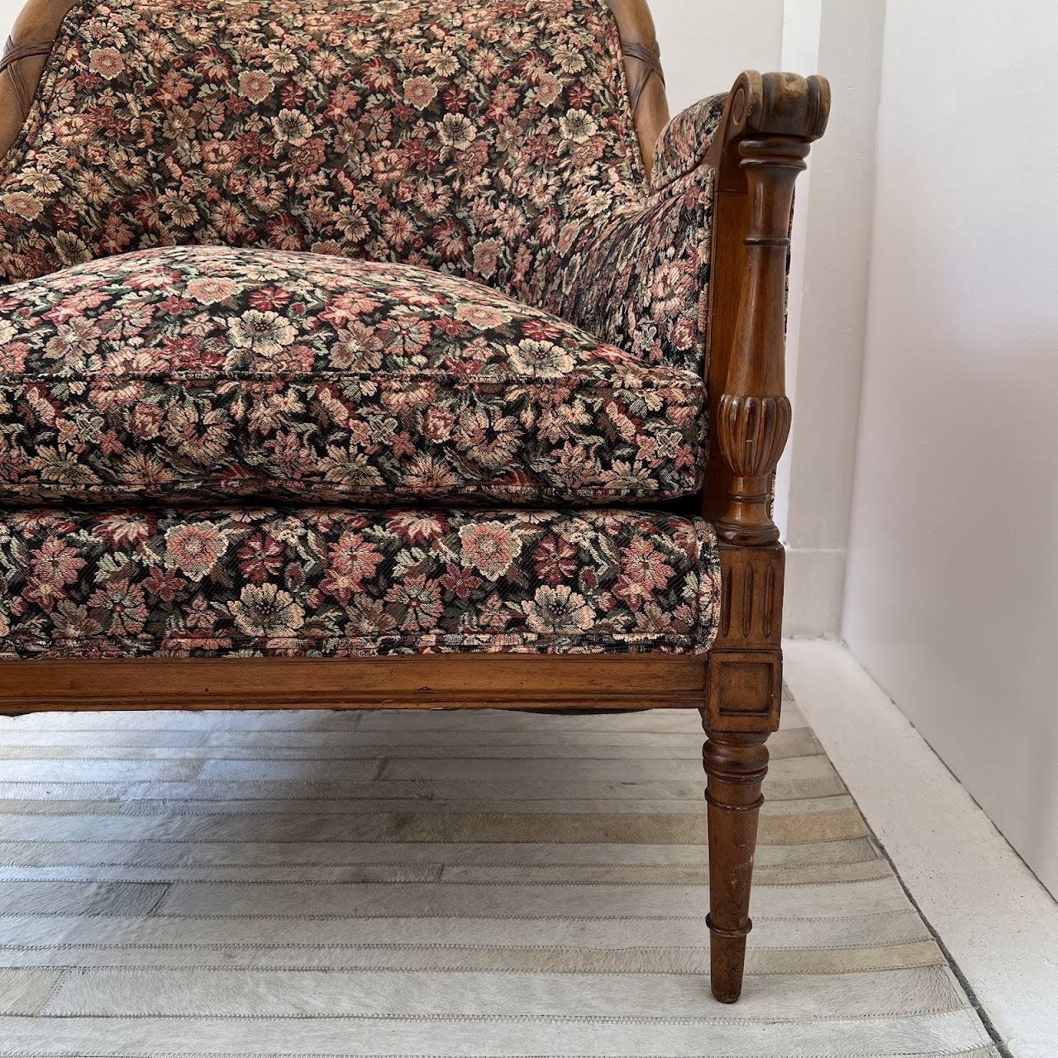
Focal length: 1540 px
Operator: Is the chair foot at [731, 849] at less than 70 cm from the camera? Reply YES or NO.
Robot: NO
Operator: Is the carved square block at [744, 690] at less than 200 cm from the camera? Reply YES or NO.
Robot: YES
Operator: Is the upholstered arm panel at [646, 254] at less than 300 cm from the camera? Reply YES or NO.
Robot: YES
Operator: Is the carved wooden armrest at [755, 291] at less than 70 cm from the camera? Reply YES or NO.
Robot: NO
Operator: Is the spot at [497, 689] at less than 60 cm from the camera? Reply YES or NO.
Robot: NO
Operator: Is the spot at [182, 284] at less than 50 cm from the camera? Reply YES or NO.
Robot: NO
